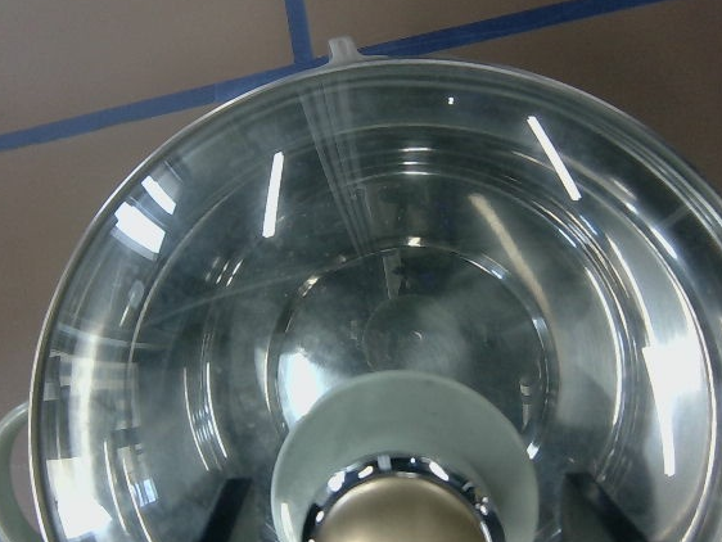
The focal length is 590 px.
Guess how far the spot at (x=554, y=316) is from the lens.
Roughly 26 cm.
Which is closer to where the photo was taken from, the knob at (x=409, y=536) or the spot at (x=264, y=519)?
The knob at (x=409, y=536).
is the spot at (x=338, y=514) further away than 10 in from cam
No.
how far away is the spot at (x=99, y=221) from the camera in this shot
Roughly 18 cm.
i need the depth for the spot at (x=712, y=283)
Roughly 18 cm.
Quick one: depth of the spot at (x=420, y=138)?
Roughly 20 cm.
